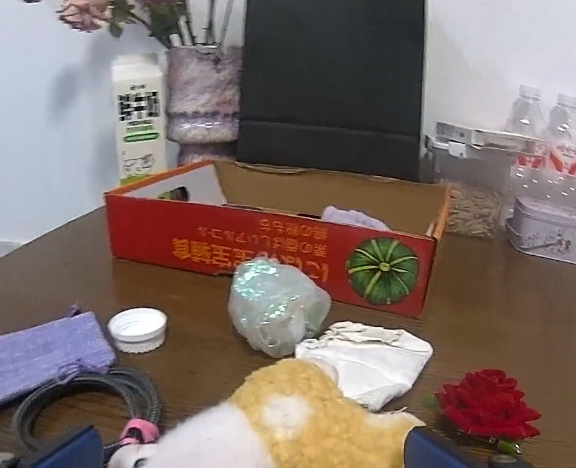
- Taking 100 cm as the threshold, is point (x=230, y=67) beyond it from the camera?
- Nope
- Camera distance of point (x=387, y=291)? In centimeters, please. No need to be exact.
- 37 cm or so.
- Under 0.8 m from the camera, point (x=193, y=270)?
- Yep
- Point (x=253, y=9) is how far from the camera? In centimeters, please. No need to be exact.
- 59 cm from the camera.
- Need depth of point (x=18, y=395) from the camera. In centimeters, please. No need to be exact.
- Roughly 24 cm from the viewpoint.
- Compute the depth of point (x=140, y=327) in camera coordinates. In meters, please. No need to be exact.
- 0.30 m from the camera.
